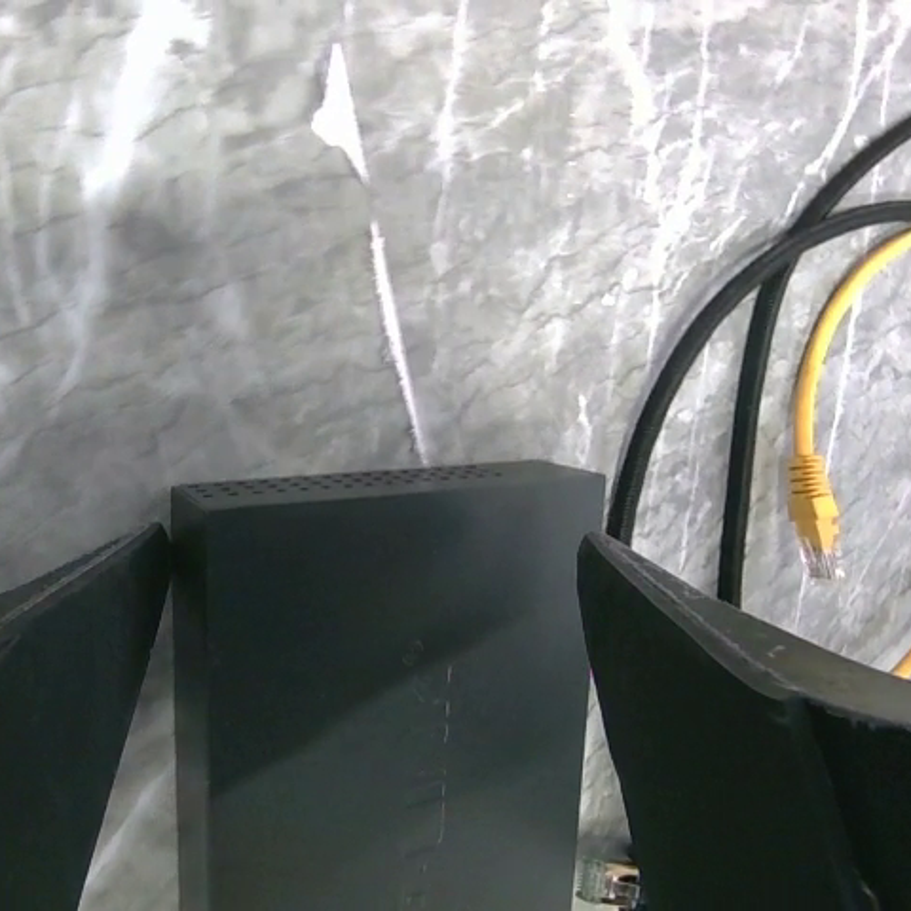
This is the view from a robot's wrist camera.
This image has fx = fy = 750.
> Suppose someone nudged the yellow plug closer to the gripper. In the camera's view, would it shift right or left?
left
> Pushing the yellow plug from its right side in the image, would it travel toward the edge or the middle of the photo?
the middle
